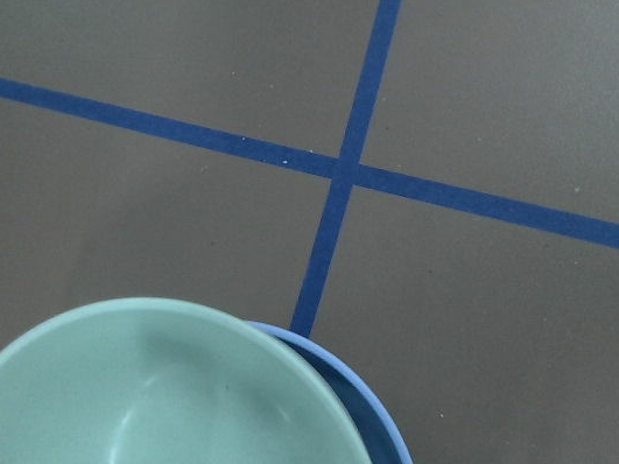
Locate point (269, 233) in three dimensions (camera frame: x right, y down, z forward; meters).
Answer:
(-0.018, 0.001, 0.249)

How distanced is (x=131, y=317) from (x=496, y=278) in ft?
0.480

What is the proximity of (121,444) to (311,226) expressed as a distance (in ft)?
0.380

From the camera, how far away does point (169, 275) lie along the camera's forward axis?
25.5 centimetres

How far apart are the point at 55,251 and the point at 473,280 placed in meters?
0.200

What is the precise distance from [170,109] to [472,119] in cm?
14.4

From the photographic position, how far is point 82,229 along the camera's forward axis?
0.879 ft

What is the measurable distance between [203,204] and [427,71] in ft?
0.396

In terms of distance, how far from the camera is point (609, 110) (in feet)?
0.742

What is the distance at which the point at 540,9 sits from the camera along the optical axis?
238 mm

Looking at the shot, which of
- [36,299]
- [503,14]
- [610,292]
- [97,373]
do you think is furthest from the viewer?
[36,299]

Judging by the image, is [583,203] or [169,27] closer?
[583,203]

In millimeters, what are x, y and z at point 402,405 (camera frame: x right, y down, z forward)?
(40, 74, 227)

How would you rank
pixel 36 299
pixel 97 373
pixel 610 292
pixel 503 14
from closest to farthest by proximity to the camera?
pixel 97 373
pixel 610 292
pixel 503 14
pixel 36 299

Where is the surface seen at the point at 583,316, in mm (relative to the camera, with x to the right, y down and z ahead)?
(113, 35, 217)

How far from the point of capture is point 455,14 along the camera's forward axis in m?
0.245

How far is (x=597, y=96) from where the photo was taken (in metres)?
0.228

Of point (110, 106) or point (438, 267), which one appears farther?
point (110, 106)

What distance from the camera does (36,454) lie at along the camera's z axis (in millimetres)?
187

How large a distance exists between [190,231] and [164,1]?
11.9cm

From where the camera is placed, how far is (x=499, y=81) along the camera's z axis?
23.7 centimetres

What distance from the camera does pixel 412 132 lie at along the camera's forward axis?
0.793ft
